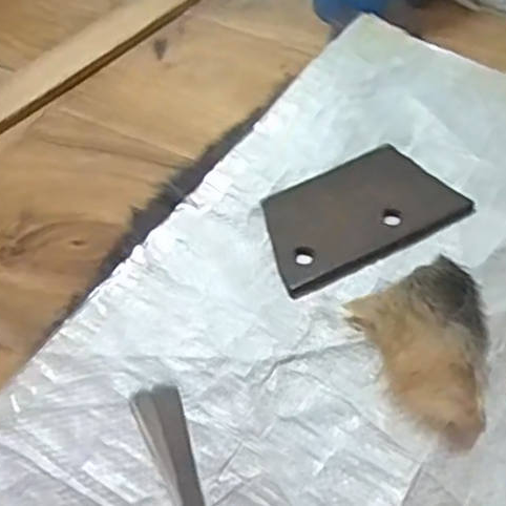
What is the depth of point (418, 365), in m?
0.505
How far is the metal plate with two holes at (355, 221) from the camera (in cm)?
60.3
